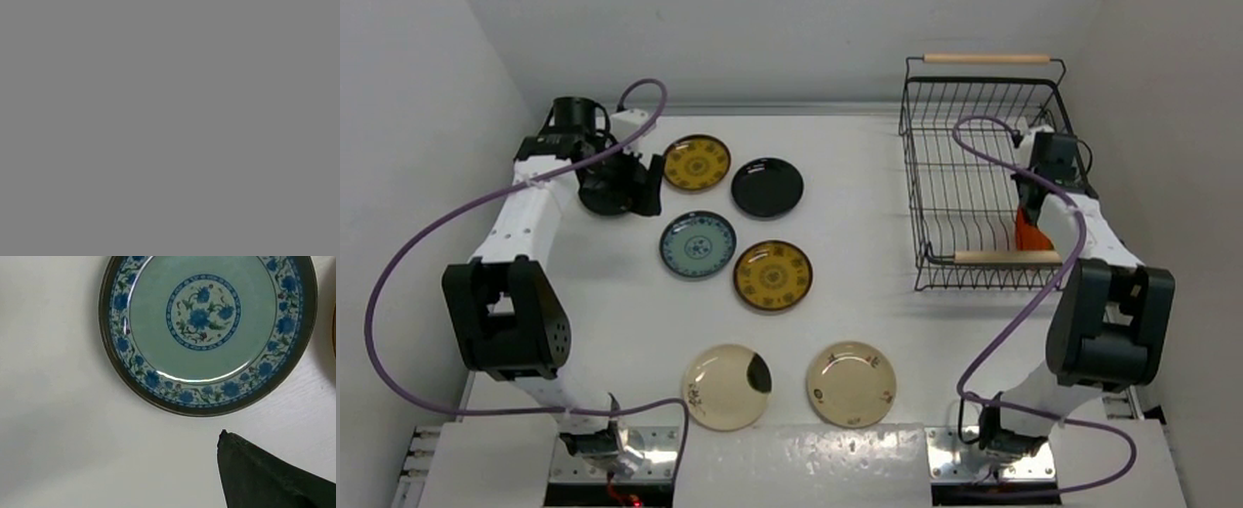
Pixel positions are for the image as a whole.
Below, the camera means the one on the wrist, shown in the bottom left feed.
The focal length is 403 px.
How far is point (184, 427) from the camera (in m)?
0.311
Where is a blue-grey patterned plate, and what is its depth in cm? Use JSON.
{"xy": [207, 303], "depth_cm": 28.4}
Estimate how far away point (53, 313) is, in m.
0.281
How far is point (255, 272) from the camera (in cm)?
28.0
